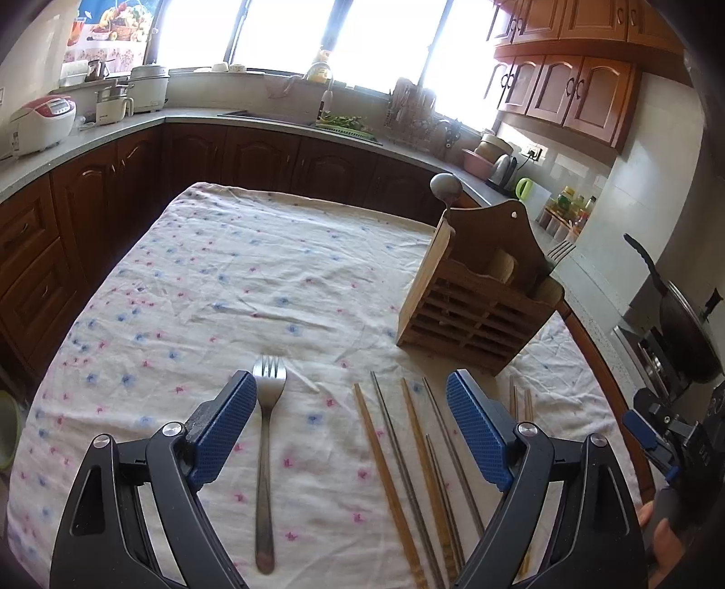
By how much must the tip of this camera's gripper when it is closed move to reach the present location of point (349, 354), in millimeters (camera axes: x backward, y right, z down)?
(-145, 1, 22)

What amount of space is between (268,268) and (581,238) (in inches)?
41.06

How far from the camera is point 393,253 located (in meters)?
0.46

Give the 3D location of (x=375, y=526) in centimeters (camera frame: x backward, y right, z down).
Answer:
(-15.3, 1.9, 16.7)

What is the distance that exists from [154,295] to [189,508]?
0.918 ft

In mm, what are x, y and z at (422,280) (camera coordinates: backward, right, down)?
(-277, 75, -17)

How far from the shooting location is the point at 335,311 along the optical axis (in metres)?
0.32

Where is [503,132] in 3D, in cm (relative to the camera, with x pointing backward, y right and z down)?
(-155.8, 113.4, -120.4)

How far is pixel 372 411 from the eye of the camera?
0.23m

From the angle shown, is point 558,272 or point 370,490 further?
point 558,272

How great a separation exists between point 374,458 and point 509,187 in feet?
5.07

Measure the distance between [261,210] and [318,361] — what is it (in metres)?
0.32

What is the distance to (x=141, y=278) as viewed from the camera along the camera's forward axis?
0.861 feet

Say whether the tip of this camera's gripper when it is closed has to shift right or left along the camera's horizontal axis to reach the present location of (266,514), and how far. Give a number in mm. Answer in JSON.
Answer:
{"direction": "left", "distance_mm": 56}

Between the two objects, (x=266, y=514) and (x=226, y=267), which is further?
(x=226, y=267)

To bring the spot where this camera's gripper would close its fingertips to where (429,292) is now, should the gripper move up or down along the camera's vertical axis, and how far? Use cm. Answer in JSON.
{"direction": "up", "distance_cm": 4.0}

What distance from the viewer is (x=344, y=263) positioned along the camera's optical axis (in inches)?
15.48

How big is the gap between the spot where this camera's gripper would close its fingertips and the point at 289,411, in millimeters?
110

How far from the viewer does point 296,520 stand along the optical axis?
14.5 cm

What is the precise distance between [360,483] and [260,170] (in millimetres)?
1287

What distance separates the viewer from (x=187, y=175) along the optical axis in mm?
1129

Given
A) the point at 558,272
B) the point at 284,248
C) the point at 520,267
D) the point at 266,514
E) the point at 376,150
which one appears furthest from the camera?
the point at 376,150

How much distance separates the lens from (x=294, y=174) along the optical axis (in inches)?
46.46

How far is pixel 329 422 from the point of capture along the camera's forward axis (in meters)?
0.21

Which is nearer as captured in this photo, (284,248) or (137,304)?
(137,304)

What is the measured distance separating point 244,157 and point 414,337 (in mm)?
1195

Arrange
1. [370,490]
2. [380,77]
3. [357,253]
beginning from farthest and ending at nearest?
[380,77]
[357,253]
[370,490]
